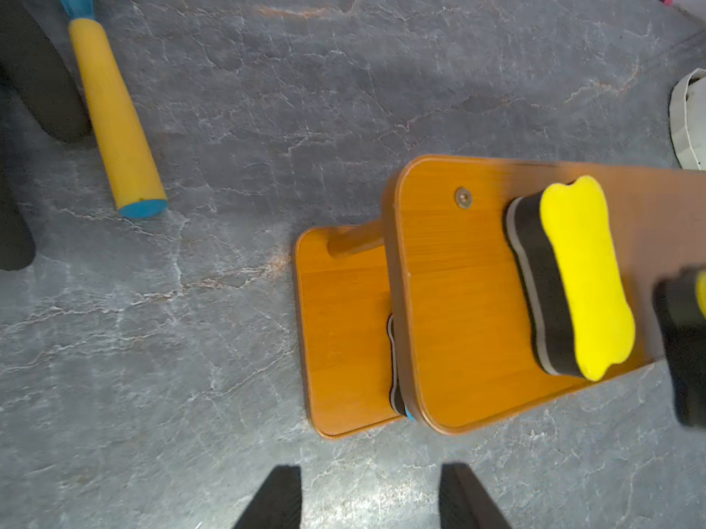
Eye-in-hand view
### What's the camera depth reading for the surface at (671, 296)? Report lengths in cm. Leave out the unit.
15.6

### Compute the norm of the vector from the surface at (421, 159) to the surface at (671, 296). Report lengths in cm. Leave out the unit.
12.4

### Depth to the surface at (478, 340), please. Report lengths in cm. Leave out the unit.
13.8

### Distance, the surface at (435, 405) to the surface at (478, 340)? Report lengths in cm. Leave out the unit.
2.9

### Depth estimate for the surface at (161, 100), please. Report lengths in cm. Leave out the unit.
23.6

